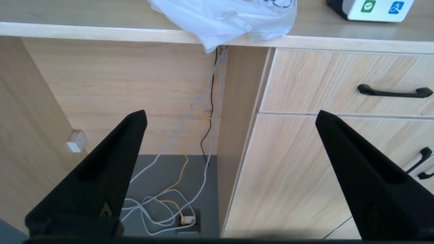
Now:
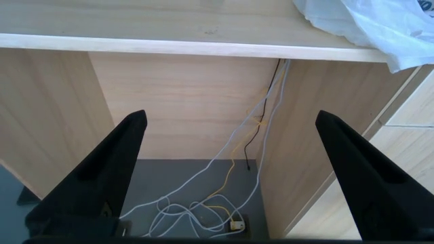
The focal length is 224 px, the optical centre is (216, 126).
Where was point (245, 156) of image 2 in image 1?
[202, 152]
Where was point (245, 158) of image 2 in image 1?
[203, 153]
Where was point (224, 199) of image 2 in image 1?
[179, 194]
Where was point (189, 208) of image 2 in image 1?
[142, 202]
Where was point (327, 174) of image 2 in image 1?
[237, 166]
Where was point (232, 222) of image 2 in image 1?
[183, 217]
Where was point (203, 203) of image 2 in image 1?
[156, 198]
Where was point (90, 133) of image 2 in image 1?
[29, 126]
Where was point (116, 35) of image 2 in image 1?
out of view
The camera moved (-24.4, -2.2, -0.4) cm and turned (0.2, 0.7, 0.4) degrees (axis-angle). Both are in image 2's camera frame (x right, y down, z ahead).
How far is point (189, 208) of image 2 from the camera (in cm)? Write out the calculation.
In image 1: (142, 202)
Lens distortion: small
Corrected for the turn = (142, 202) rotated by (-0.2, -0.7, -0.4) degrees = (139, 204)
Parallax in x = 139 − 189 = -50 px
Pixels from centre = 139 − 216 = -77 px
Depth = (focal length × move right − pixels from centre × move ahead) ÷ parallax = (224 × (-24.4) − (-77) × (-0.4)) ÷ (-50) = (-5465.6 − 30.8) ÷ (-50) = -5496.4 ÷ (-50) = 109.9 cm
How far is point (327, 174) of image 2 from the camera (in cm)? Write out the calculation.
In image 1: (237, 166)
Lens distortion: small
Corrected for the turn = (237, 166) rotated by (-0.2, -0.7, -0.4) degrees = (235, 167)
Parallax in x = 235 − 327 = -92 px
Pixels from centre = 235 − 216 = 19 px
Depth = (focal length × move right − pixels from centre × move ahead) ÷ parallax = (224 × (-24.4) − 19 × (-0.4)) ÷ (-92) = (-5465.6 − (-7.6)) ÷ (-92) = -5458 ÷ (-92) = 59.3 cm
